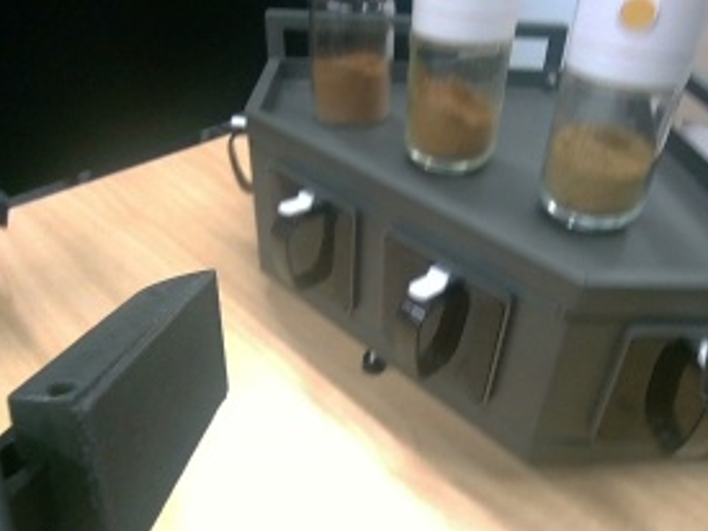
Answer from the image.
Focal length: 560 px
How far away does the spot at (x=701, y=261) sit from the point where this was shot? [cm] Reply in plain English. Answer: Measured from the camera, the spot at (x=701, y=261) is 23.2 centimeters away.
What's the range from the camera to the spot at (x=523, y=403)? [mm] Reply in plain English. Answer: The depth of the spot at (x=523, y=403) is 219 millimeters.
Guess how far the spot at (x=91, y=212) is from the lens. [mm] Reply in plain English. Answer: The distance from the camera to the spot at (x=91, y=212) is 434 millimeters.
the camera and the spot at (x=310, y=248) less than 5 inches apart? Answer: no
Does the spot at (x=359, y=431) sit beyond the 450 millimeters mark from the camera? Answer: no
